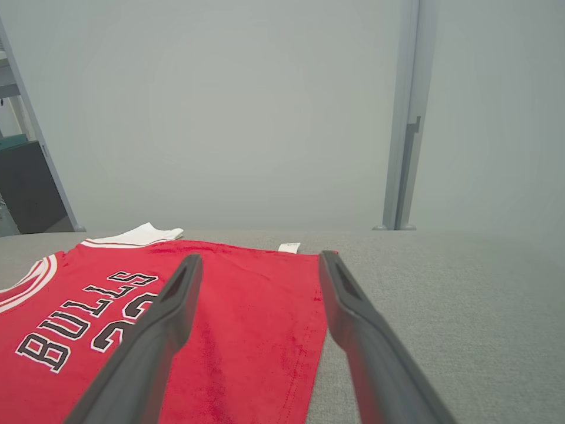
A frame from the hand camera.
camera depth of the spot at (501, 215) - 29.8 inches
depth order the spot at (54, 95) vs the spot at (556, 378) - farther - the spot at (54, 95)
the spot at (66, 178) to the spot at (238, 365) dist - 36.9 inches
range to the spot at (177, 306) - 3.0 inches
